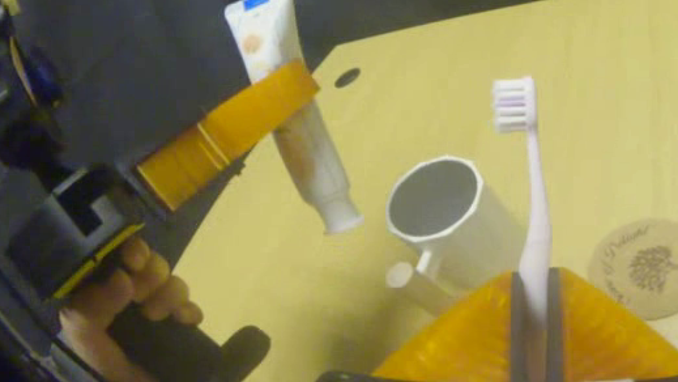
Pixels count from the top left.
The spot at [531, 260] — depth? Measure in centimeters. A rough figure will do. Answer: 14
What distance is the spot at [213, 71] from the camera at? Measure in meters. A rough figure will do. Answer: 1.07
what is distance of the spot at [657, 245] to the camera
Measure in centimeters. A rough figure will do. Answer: 24
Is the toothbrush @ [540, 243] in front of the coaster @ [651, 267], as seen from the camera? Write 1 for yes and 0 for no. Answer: 1
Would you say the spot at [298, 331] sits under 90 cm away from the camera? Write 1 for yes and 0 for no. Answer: 1
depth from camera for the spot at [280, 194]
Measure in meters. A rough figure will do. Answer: 0.66
